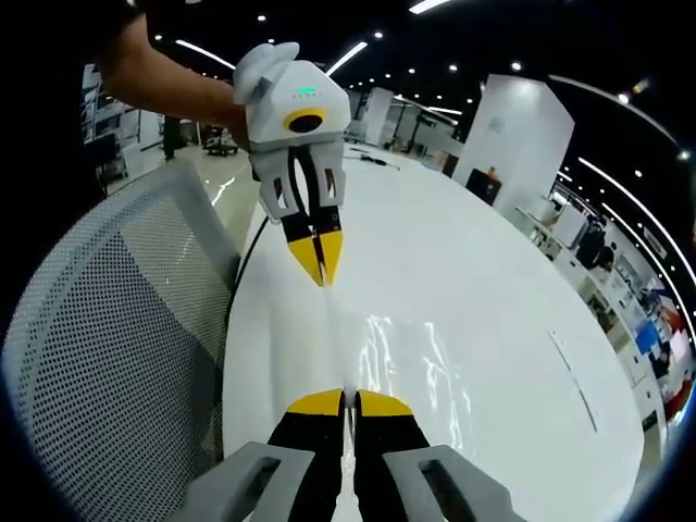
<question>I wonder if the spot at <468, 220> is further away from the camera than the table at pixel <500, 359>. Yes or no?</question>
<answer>Yes</answer>
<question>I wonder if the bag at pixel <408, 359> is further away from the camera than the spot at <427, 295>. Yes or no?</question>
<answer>No</answer>
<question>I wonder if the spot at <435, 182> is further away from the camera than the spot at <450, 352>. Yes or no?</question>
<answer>Yes</answer>
